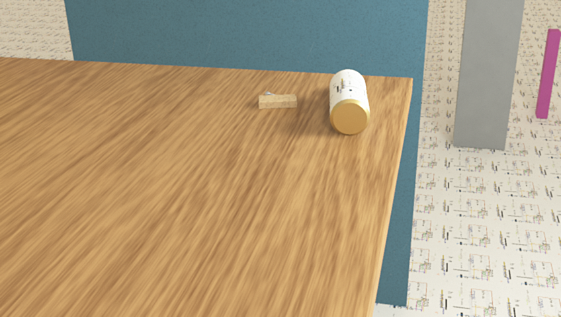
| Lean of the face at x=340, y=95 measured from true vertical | 61° |
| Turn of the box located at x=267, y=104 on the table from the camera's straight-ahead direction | 88° |
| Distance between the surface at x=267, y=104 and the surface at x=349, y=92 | 5.8 in |
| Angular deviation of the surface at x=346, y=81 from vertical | 83° |
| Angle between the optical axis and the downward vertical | 65° |
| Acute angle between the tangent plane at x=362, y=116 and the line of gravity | 0° |
